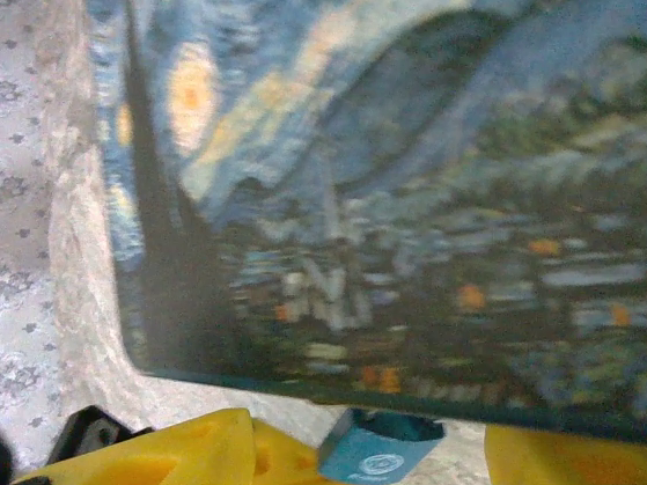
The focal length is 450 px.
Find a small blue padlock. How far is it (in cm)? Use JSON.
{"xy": [369, 448], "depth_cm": 10.3}
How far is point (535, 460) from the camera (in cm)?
6.9
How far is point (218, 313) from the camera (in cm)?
9.1
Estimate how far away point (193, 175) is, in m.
0.10
